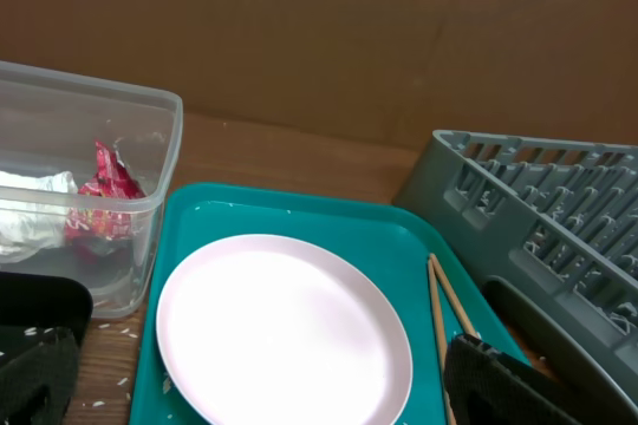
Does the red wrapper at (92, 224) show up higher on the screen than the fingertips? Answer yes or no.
Yes.
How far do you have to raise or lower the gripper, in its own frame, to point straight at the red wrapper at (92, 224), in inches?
Go 1.3 inches down.
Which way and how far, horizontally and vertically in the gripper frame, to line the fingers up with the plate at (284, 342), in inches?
Move 0.6 inches right and 5.4 inches down.
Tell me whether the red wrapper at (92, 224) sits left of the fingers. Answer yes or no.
Yes.
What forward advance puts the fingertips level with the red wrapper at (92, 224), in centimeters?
Roughly 12.9 centimeters ahead of the tips.
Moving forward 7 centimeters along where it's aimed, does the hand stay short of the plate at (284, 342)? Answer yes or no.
Yes.
